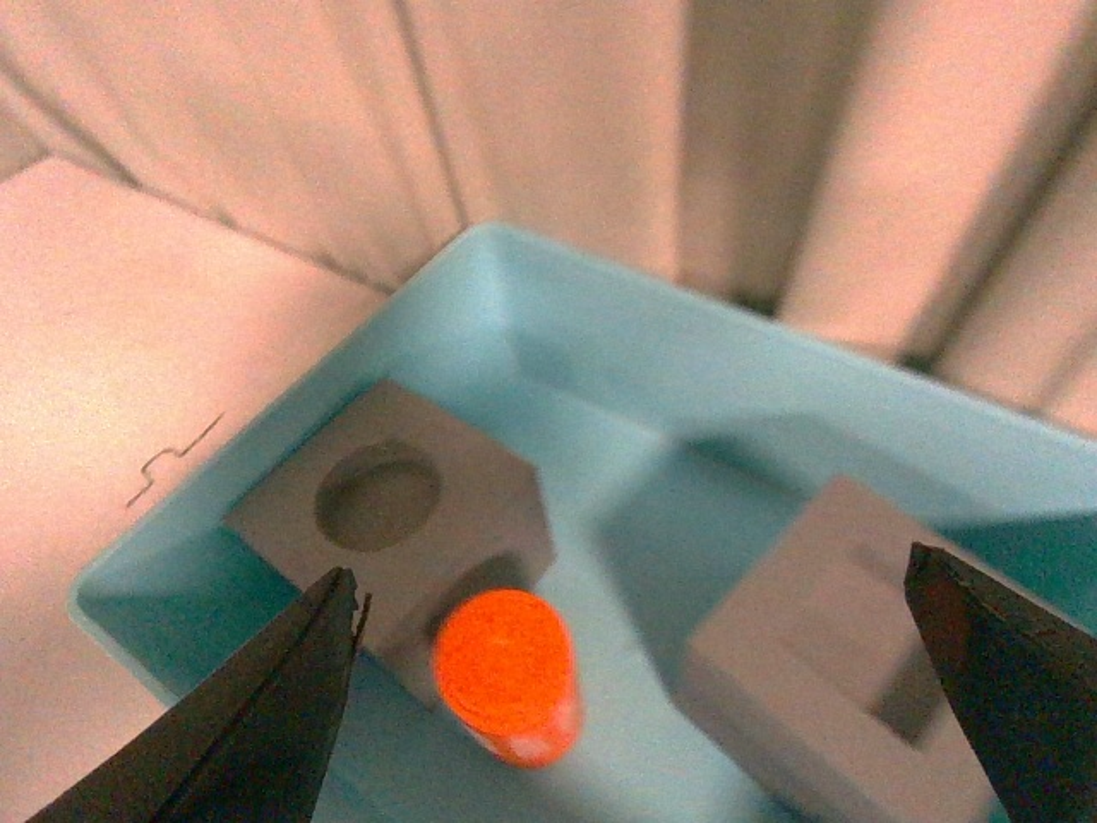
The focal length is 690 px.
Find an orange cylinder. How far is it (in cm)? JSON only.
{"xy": [504, 659], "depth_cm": 21.2}
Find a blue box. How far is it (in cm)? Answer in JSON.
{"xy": [679, 420], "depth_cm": 33.2}
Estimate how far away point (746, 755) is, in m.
0.239
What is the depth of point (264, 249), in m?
0.484
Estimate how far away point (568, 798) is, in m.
0.257
